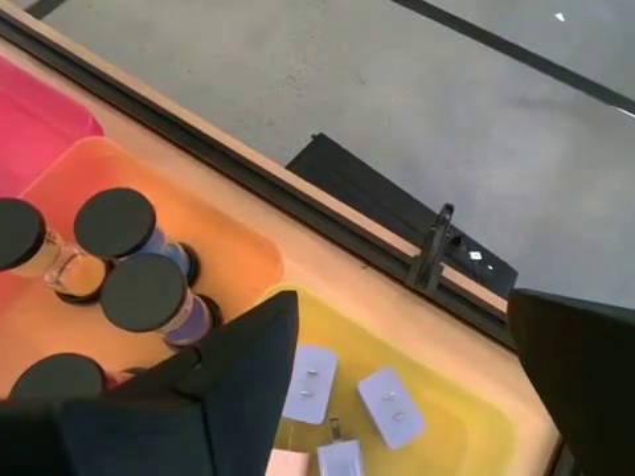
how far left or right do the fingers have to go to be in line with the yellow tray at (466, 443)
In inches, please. Around 2.4 inches right.
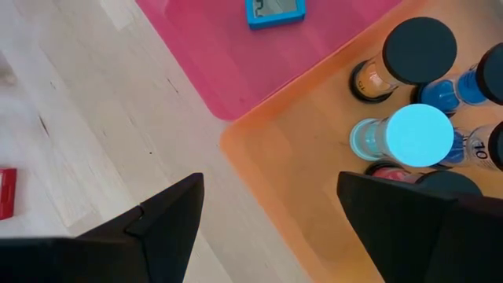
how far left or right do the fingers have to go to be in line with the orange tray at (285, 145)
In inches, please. Around 1.1 inches right.
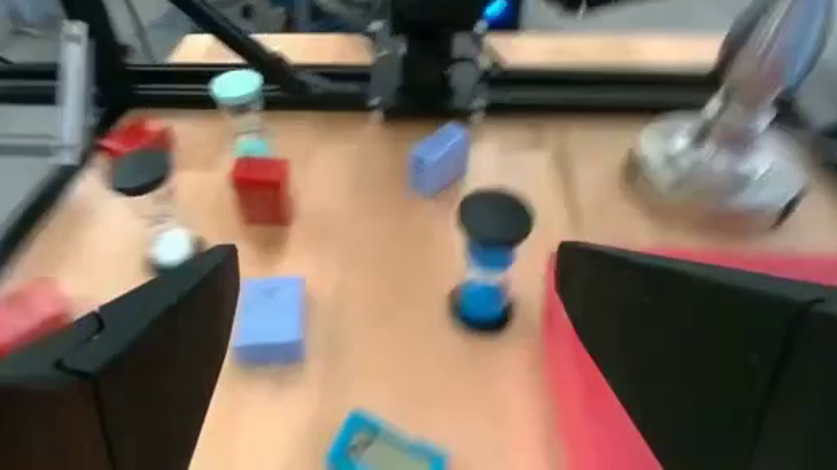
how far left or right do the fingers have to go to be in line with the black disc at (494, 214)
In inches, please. Around 3.0 inches right.
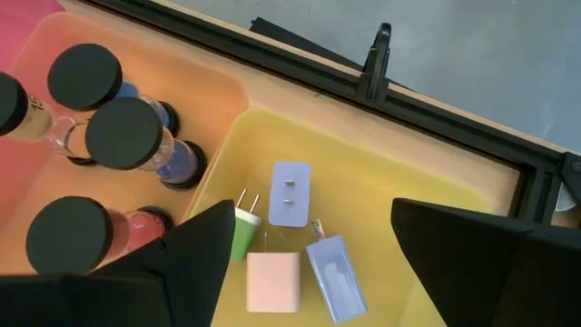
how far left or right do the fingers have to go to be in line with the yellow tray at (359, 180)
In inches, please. Around 2.1 inches right.
